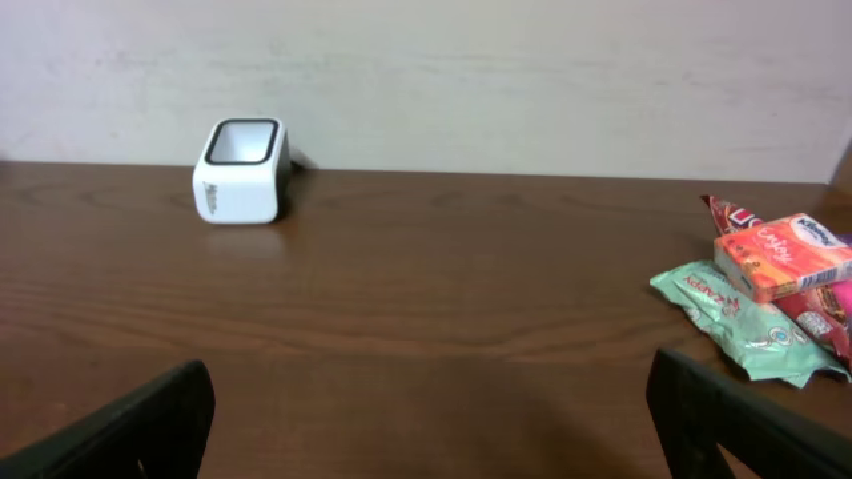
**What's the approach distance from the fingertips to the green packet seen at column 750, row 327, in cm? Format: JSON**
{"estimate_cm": 18.9}

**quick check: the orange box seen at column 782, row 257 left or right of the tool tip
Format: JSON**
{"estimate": "right"}

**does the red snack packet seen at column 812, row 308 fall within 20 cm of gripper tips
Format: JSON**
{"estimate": false}

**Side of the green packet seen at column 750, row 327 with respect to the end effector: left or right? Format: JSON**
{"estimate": "right"}

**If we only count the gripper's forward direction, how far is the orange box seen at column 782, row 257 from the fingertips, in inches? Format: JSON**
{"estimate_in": 8.4}

